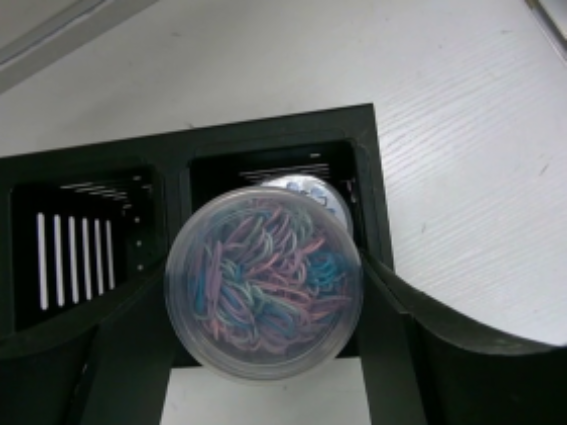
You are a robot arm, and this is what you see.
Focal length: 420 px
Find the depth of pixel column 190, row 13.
Pixel column 190, row 13 appears at a camera distance of 13 in.
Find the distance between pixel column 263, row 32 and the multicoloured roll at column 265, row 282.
The Euclidean distance from pixel column 263, row 32 to the multicoloured roll at column 265, row 282 measures 10 in.
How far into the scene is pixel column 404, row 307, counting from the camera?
Seen from the camera, pixel column 404, row 307 lies at a depth of 4 in.
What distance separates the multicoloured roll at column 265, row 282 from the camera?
The range from the camera to the multicoloured roll at column 265, row 282 is 5 in.
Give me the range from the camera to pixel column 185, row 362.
Along the camera's viewing axis, pixel column 185, row 362 is 7 in out.
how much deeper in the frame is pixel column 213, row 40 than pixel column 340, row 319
Behind pixel column 340, row 319, at a greater camera distance, sits pixel column 213, row 40, by 8 in.
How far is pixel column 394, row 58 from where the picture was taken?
The distance between the lens and pixel column 394, row 58 is 12 in.
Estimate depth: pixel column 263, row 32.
Pixel column 263, row 32 appears at a camera distance of 13 in.
